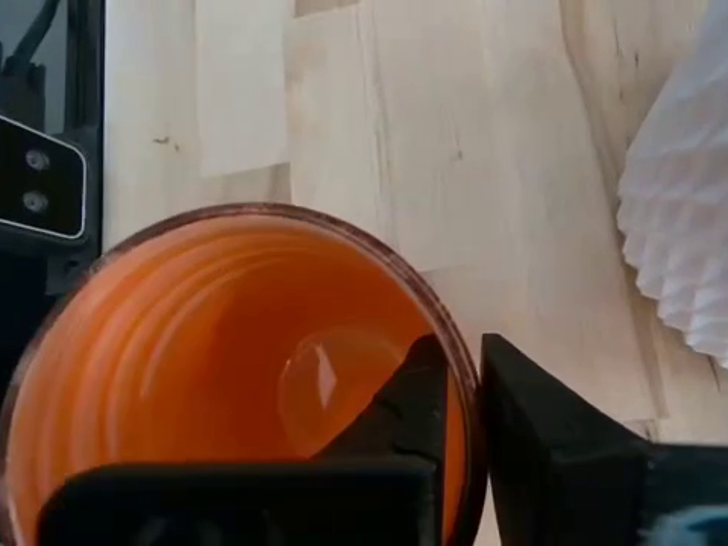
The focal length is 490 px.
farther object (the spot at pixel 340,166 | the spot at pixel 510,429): The spot at pixel 340,166.
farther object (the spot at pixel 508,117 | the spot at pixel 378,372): The spot at pixel 508,117.
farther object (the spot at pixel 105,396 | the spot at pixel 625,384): The spot at pixel 625,384.
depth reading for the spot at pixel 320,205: 21.0 centimeters.
